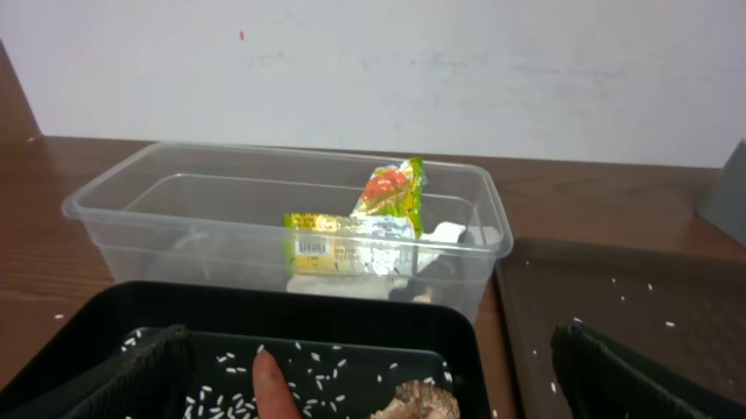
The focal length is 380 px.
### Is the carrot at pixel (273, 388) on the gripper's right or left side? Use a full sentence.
Relative to the end effector, the carrot at pixel (273, 388) falls on the left.

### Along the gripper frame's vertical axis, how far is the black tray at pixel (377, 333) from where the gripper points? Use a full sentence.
In gripper coordinates, the vertical correction needed to align with the black tray at pixel (377, 333) is 13.6 centimetres down.

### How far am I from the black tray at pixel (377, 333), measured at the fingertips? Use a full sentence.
The gap between the jaw tips and the black tray at pixel (377, 333) is about 19.8 centimetres.

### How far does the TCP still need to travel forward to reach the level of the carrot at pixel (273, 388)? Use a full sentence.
Depth-wise, along the approach, the carrot at pixel (273, 388) lies in front of the fingers by 9.2 centimetres.

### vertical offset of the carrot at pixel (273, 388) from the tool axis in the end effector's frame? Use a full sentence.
The up/down move of the end effector in its own frame that lines it up with the carrot at pixel (273, 388) is 13.2 centimetres down.

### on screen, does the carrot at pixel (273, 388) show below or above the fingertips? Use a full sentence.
The carrot at pixel (273, 388) appears below the fingertips in the photo.

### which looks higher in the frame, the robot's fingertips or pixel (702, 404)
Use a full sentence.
The robot's fingertips are higher in the frame.

